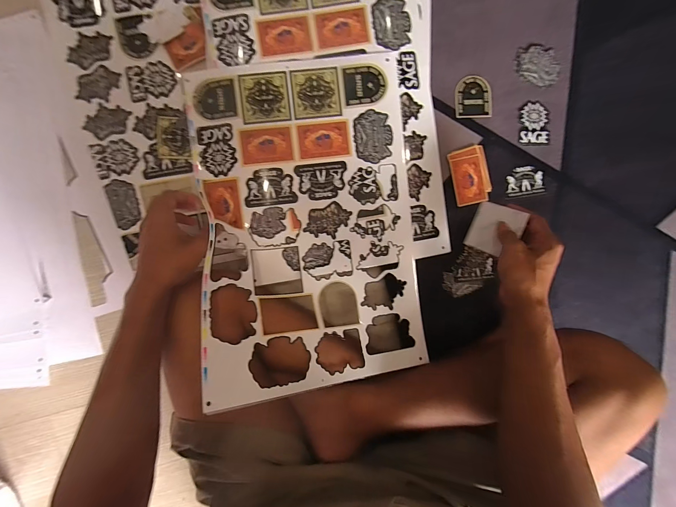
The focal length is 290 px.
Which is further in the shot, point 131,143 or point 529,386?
point 131,143

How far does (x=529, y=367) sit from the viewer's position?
32.2cm

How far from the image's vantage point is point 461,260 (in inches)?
19.47

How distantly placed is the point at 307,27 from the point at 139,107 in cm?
29.2

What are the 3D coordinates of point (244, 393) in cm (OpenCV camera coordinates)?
(-11.0, 16.3, 33.4)

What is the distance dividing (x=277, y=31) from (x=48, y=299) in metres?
0.556

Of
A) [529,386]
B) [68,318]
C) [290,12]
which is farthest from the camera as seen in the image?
[68,318]

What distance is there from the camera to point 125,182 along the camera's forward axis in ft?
1.512

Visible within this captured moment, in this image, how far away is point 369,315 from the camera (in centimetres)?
44.9

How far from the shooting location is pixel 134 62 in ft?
1.472

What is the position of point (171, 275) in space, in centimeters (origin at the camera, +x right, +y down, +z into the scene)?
(-20.0, 2.7, 34.5)

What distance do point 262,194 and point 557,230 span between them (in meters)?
0.523

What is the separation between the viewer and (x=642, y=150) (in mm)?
530

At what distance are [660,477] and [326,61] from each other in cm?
94.3

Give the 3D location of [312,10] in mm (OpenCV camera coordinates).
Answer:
(-38, -363, 427)

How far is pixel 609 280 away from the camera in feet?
1.685

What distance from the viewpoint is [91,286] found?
1.527 ft

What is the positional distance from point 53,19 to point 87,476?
0.624 meters

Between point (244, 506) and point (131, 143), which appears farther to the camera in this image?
point (131, 143)

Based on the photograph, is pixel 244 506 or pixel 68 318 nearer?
pixel 244 506

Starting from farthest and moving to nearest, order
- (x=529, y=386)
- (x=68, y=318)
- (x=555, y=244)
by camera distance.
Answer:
(x=68, y=318), (x=555, y=244), (x=529, y=386)

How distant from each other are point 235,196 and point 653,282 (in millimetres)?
743

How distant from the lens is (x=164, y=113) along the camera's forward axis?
0.457m
